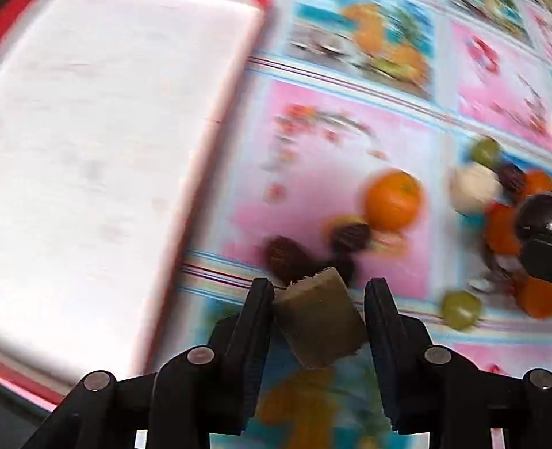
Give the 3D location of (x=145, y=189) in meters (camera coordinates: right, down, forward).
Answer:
(-0.075, -0.019, 0.193)

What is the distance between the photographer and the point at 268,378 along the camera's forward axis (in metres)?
0.172

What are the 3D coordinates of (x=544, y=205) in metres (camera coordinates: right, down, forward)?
(0.105, -0.006, 0.110)

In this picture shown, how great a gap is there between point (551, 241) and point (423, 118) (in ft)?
0.525

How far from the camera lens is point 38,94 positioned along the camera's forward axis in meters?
0.203

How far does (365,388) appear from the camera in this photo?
17.5 centimetres

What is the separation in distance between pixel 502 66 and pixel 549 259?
10.65 inches

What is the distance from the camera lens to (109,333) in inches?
6.58

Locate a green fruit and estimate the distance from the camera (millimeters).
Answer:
(462, 307), 177 millimeters

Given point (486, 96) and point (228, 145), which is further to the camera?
point (486, 96)

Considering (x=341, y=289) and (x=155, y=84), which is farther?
(x=155, y=84)

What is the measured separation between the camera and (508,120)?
251 mm

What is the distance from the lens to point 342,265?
0.640 ft

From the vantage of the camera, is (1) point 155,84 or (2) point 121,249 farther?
(1) point 155,84

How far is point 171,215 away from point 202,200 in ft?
0.064

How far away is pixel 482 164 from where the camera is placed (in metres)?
0.216

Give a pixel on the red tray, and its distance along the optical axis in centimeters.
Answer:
(66, 142), 19.5 centimeters

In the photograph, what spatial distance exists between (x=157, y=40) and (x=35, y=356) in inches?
8.81

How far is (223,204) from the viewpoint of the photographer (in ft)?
0.648
